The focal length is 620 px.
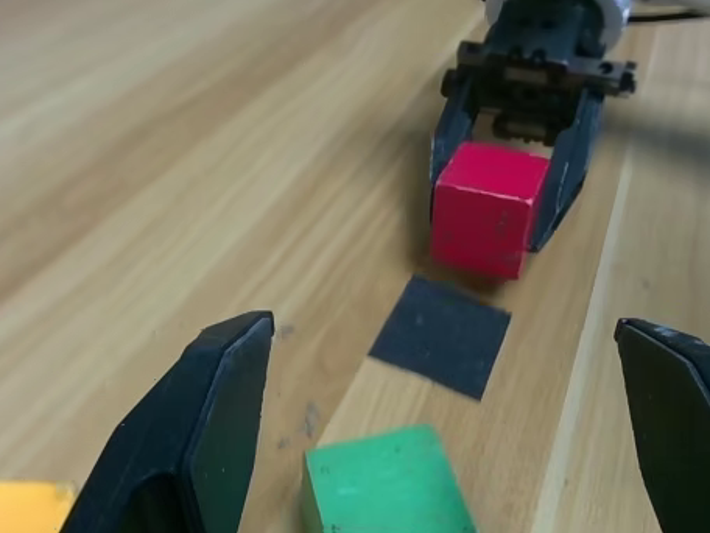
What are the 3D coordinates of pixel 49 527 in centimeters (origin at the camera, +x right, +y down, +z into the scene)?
(-7.2, 6.1, 14.5)

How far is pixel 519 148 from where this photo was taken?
1.213 ft

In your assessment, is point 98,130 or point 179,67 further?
point 179,67

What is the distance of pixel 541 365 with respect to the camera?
247 millimetres

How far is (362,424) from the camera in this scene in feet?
0.72

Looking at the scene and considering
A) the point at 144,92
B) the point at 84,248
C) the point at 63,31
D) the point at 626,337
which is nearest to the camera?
the point at 626,337

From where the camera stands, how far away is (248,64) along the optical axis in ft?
1.33

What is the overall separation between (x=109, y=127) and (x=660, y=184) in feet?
1.03

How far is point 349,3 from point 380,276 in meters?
0.31

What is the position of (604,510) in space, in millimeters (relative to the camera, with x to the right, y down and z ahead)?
(87, 85, 201)

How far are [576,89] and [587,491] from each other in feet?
0.64

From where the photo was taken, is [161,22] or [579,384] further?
[161,22]

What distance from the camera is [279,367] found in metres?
0.23

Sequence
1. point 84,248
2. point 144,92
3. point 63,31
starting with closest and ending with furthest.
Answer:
point 84,248
point 144,92
point 63,31

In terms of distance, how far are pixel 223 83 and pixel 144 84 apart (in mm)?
45

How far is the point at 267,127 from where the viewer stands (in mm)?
354

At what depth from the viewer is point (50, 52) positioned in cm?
38.7

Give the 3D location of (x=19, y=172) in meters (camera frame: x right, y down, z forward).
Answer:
(-0.155, -0.043, 0.301)

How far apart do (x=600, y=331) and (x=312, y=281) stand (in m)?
0.13

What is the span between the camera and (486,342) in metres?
0.25

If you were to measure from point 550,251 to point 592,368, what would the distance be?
0.240 feet

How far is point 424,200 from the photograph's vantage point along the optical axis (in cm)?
32.1

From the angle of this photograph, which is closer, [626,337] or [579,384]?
[626,337]
